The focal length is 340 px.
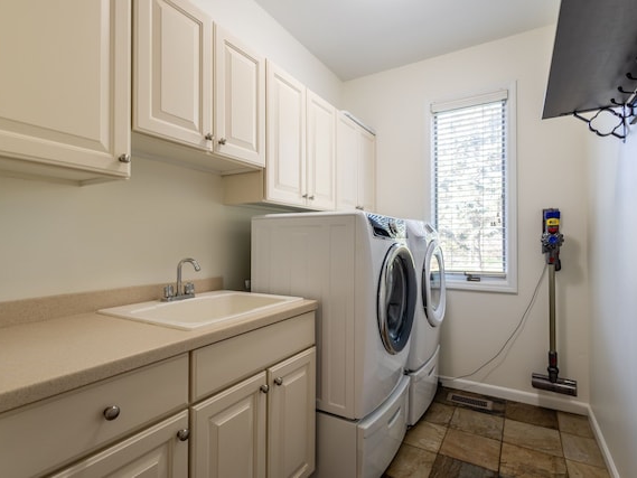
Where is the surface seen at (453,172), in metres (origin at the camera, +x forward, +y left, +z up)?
(2.79, -1.14, 0.56)

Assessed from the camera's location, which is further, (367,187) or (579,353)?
(367,187)

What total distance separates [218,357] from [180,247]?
0.86m

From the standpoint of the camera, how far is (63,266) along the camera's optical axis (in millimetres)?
1335

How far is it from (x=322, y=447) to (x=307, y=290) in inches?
29.1

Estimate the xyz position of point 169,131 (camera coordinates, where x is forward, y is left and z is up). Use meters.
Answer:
(1.36, 0.59, 0.43)

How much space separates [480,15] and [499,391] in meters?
2.74

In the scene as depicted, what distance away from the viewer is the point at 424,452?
74.6 inches

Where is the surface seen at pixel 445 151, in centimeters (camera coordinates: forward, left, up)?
(284, -108, 75)

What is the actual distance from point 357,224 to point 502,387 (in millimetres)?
1992

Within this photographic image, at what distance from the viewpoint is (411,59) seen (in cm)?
289

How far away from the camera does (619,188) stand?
5.09 ft

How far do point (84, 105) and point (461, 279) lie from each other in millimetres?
2646

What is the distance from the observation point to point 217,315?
5.74 feet

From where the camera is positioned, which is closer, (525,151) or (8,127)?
(8,127)

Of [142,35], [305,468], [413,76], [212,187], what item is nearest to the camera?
[142,35]

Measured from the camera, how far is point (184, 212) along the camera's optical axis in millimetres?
1810

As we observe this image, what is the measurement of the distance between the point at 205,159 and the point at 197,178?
0.72ft

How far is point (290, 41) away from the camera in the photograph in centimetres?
257

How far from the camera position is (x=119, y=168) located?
45.9 inches

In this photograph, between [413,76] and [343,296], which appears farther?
[413,76]

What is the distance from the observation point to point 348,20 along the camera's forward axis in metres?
2.38

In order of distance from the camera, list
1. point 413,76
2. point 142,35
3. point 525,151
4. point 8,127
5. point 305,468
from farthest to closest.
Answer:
1. point 413,76
2. point 525,151
3. point 305,468
4. point 142,35
5. point 8,127
